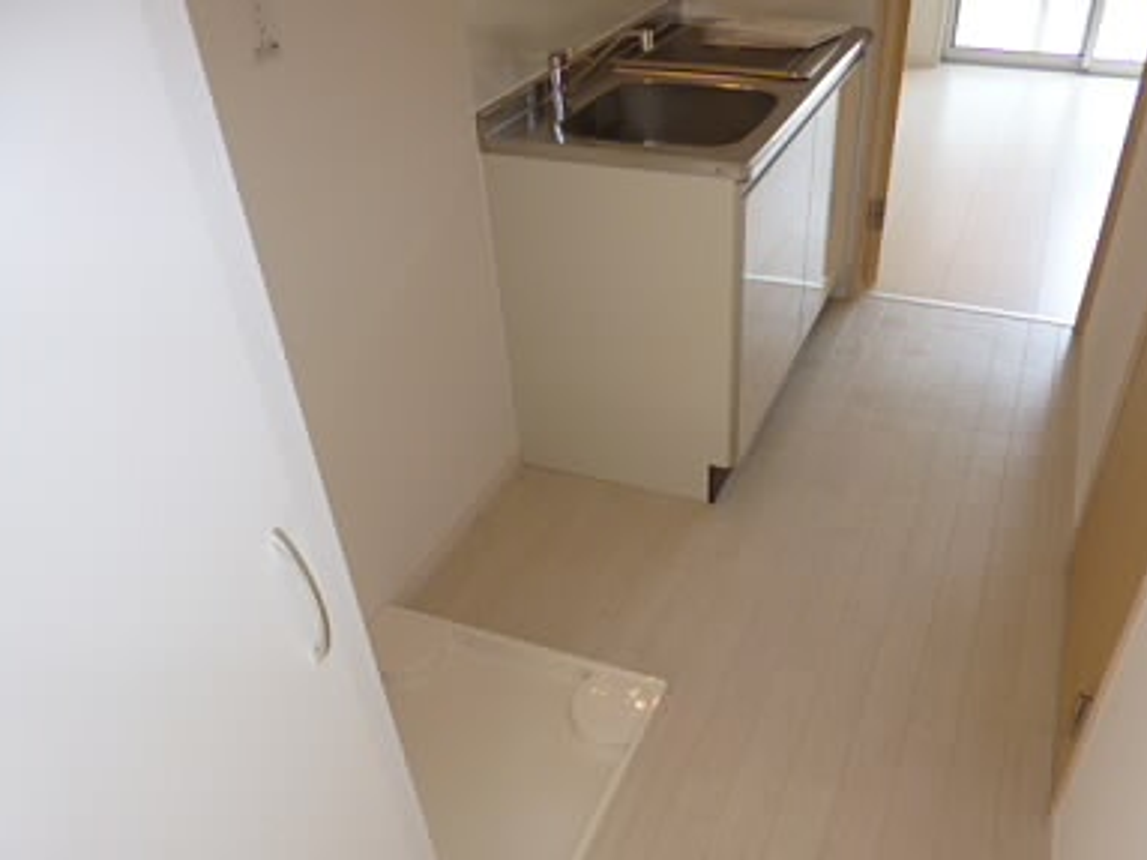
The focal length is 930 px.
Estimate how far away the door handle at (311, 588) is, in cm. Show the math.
Edges: (275, 525), (323, 661)
True size ≈ 11.6 cm
Size in the image = √((323 − 275)² + (661 − 525)²) = 144 px
Distance = focal length × true size / size in the image = 930 × 11.6 / 144 = 74.9 cm
